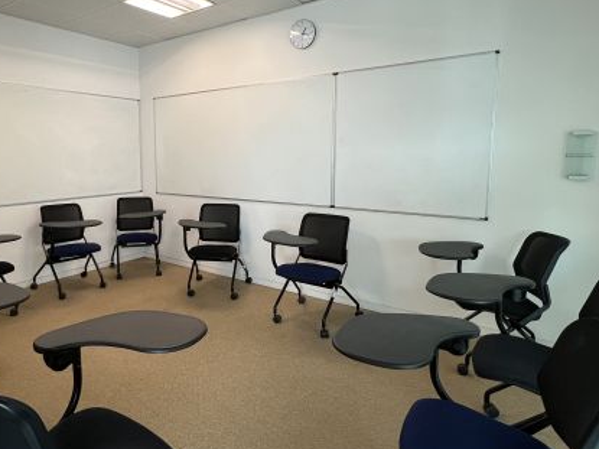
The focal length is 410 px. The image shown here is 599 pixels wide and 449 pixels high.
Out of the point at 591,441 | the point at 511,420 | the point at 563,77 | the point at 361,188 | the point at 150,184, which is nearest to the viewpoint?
the point at 591,441

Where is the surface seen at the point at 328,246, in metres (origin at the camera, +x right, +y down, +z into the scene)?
(0.23, 0.19, 3.98)

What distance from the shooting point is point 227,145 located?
4.72 meters

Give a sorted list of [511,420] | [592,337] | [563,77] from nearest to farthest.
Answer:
[592,337]
[511,420]
[563,77]

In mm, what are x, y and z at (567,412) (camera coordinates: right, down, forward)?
(834, 595, 1532)

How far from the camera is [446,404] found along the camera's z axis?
180 centimetres

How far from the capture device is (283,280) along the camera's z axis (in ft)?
15.3

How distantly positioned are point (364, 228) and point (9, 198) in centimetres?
374

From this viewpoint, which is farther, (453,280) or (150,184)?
(150,184)

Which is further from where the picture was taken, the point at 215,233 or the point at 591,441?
the point at 215,233

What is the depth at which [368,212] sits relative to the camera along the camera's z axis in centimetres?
404

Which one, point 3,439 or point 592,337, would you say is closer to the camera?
point 3,439

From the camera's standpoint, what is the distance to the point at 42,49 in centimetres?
408

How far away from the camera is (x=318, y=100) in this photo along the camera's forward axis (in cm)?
409

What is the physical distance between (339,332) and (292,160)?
9.20 ft

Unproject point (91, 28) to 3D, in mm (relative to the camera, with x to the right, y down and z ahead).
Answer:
(-2400, -2265, 4273)

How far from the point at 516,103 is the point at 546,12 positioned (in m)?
0.64

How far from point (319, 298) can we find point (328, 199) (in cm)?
102

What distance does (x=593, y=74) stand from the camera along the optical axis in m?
3.13

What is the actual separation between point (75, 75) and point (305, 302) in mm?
3751

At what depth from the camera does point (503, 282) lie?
277 centimetres

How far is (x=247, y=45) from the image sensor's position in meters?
4.39

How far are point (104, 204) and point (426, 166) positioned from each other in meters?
3.83
